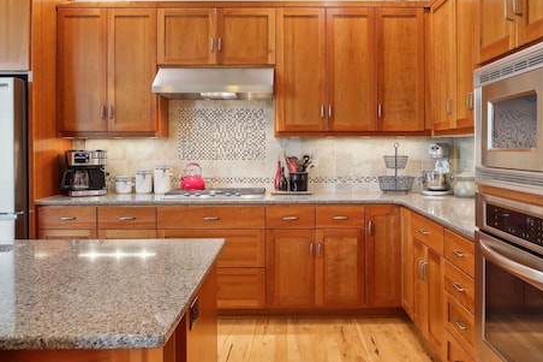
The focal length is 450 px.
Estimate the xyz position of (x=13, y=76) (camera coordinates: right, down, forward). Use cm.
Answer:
(-185, -75, 327)

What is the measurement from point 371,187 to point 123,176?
2.13m

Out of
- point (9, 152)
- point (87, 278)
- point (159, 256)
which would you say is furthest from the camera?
point (9, 152)

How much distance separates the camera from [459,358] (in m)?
2.21

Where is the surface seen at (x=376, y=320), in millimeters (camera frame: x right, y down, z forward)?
(776, 1022, 3396)

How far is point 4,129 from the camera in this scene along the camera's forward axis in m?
3.13

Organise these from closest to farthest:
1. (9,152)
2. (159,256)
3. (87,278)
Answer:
(87,278) < (159,256) < (9,152)

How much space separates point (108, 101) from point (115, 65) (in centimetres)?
29

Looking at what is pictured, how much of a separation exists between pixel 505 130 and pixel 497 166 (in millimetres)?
127

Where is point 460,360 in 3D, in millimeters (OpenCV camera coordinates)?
(898, 846, 2191)

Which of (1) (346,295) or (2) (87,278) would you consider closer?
(2) (87,278)

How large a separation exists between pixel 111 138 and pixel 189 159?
660 mm

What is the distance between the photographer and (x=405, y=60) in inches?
138

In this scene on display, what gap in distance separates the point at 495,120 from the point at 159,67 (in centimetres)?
267

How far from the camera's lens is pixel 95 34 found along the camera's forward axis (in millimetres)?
3555

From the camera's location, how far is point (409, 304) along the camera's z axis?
10.3 feet

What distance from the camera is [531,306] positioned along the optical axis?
141 centimetres

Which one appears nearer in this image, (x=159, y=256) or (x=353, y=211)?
(x=159, y=256)

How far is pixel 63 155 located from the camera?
3.72 metres

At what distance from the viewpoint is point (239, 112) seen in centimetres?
388

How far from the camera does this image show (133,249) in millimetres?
1702

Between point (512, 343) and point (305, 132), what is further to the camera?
point (305, 132)

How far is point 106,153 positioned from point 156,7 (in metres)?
1.29
